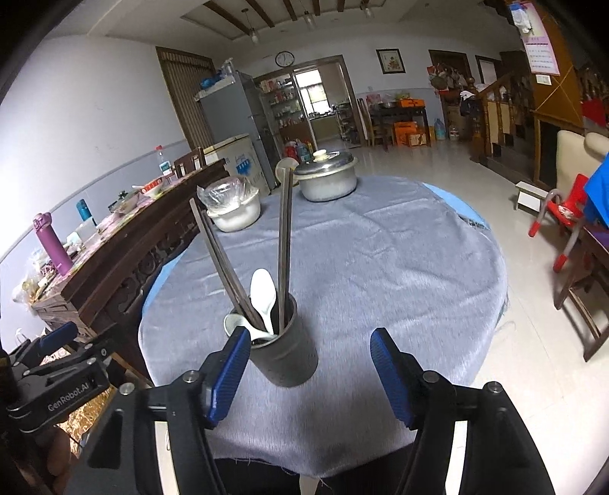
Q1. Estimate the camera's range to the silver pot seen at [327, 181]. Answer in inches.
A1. 24.8in

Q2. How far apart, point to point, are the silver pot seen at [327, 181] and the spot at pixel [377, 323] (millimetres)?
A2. 459mm

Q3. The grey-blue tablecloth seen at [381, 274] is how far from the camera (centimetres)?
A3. 37.5cm

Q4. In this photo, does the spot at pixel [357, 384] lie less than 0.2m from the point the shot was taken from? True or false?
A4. false

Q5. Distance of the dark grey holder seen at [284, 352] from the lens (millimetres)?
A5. 221mm

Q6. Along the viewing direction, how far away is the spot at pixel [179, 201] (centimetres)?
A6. 73.3cm

